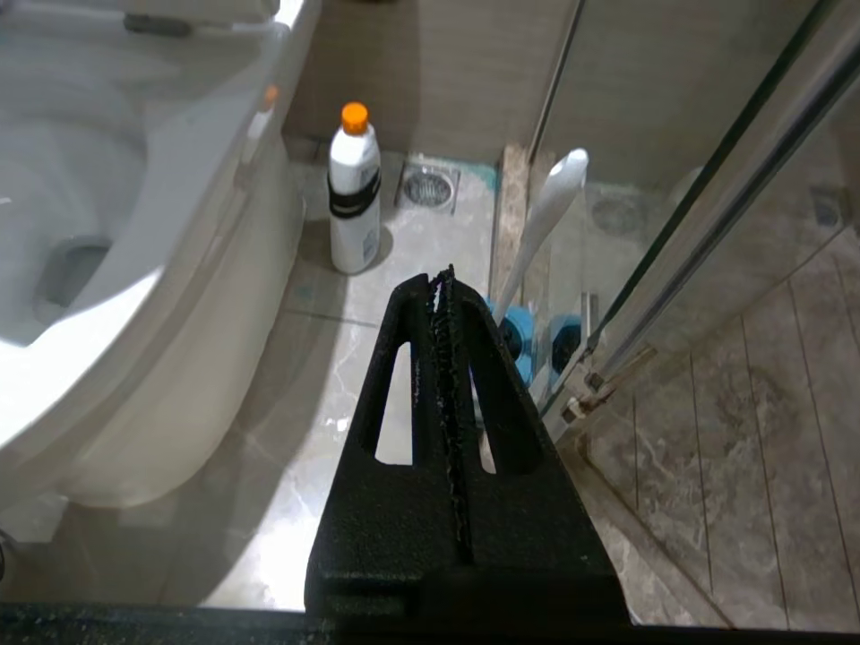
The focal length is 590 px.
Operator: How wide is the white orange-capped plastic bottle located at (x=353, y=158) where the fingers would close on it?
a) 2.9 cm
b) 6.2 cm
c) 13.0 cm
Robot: b)
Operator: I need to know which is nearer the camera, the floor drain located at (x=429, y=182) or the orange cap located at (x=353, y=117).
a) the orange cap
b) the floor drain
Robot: a)
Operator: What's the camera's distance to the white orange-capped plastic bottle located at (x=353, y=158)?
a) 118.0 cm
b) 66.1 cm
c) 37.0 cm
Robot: b)
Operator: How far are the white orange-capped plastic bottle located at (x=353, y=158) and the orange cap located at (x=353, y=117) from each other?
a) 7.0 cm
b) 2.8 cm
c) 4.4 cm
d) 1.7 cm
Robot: c)
